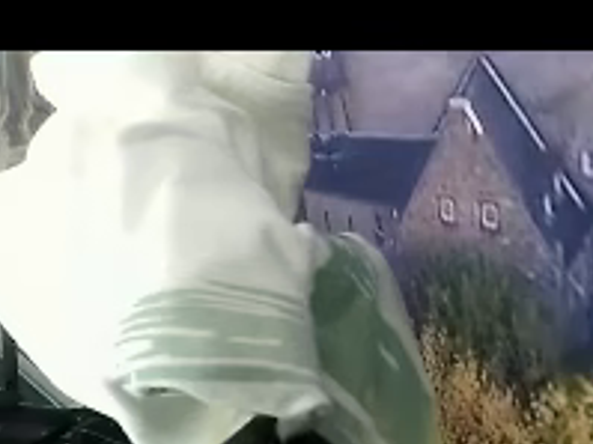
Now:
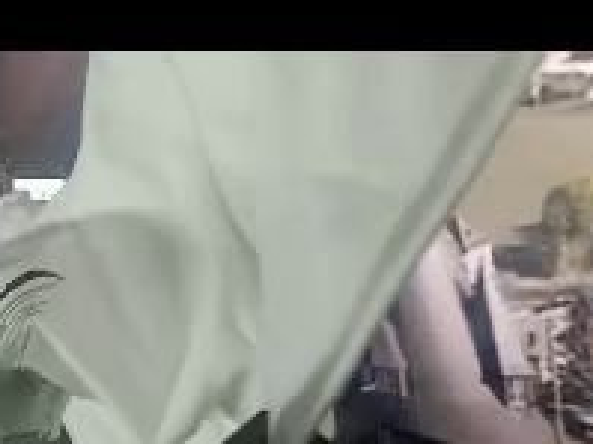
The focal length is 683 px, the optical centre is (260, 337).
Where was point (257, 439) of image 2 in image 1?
on the gripper
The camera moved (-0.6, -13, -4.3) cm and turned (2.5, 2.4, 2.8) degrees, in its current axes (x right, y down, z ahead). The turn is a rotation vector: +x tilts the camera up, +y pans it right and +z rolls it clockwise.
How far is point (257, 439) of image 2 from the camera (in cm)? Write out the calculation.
Match in image 1: it moves with the camera, so can't triangulate
Depth ≈ 14.5 cm
